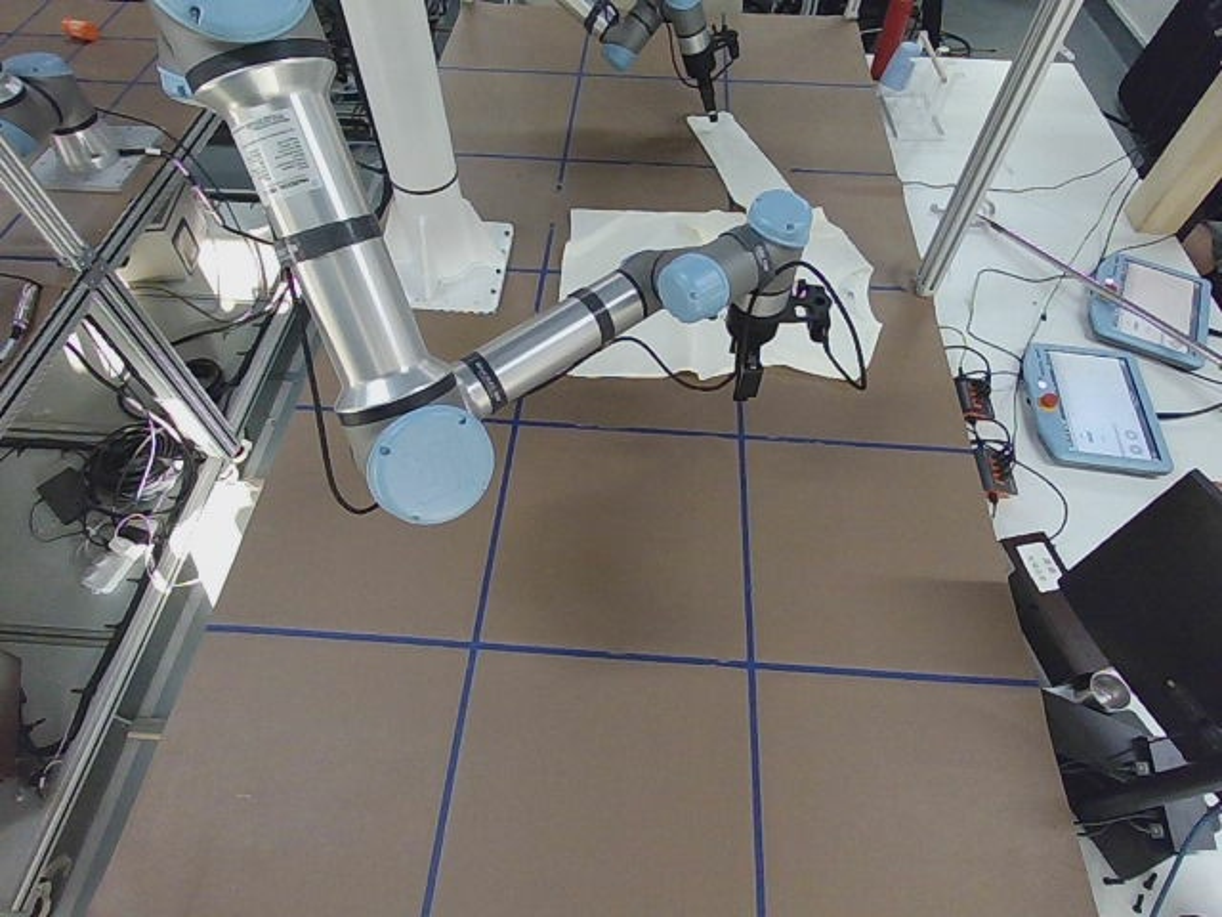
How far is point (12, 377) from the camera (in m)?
1.35
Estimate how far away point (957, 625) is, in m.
1.04
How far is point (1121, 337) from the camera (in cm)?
147.8
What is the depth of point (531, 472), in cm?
119.1
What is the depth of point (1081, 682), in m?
1.07
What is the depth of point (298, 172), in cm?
57.3
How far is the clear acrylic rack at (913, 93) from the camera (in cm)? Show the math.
Edges: (913, 48), (913, 138)
Real span ~ 23.7 cm
Span in pixels = 138 - 48 = 90 px
Focal length ~ 710 px
Distance from the camera = focal length * real span / span in pixels = 710 * 23.7 / 90 = 187.0 cm
